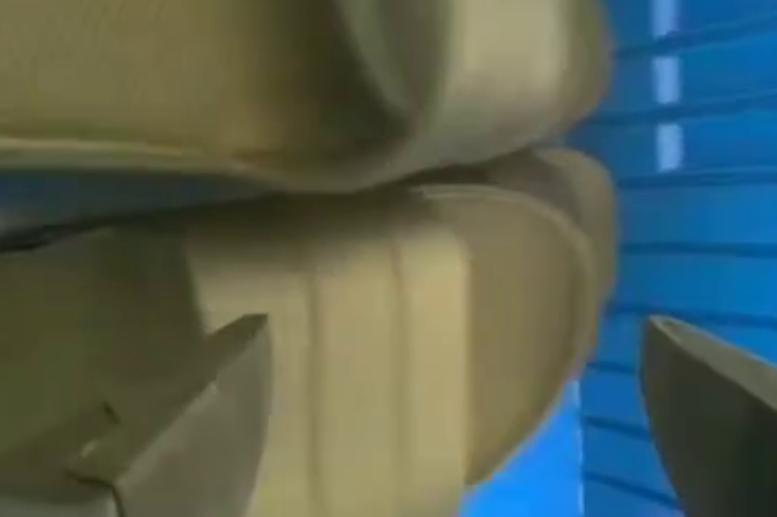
Q1. what's the forward distance to the olive slide at pixel (x=349, y=360) from the fingertips along the gripper's axis
A1. 5.3 centimeters

Q2. hmm, the olive slide at pixel (x=349, y=360)... left of my hand or right?
A2. left

